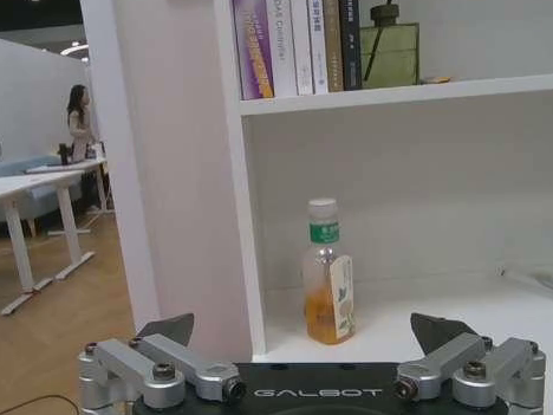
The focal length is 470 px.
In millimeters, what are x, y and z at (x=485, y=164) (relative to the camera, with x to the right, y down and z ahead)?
(373, -76, 829)

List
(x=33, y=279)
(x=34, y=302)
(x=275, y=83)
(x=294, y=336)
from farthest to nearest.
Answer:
(x=33, y=279) > (x=34, y=302) > (x=294, y=336) > (x=275, y=83)

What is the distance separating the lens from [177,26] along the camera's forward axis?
783 mm

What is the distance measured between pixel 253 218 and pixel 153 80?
1.124 ft

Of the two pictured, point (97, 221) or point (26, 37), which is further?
point (26, 37)

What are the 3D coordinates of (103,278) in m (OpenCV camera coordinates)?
(-1.228, 0.505, 3.292)

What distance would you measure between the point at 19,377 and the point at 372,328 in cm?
200.1

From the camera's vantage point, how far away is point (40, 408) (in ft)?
6.065

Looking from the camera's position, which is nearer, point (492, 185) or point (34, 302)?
point (492, 185)

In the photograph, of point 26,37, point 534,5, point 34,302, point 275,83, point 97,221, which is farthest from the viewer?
point 26,37

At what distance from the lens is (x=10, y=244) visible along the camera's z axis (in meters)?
4.439

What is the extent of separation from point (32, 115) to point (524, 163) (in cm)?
600.8

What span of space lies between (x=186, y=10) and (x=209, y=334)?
0.590 m

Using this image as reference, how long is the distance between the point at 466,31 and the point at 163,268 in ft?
2.230

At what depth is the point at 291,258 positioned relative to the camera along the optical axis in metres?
0.865

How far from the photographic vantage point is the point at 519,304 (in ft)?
2.387

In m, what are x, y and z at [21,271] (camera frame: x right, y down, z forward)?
(-1.658, 0.416, 3.014)

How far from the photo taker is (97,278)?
3.302 metres

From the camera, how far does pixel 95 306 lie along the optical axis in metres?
2.806

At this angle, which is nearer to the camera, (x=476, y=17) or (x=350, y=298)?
(x=350, y=298)

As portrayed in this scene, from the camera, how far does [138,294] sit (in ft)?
2.888

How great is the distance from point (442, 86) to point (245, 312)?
546 mm

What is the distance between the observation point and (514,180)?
83.5 centimetres
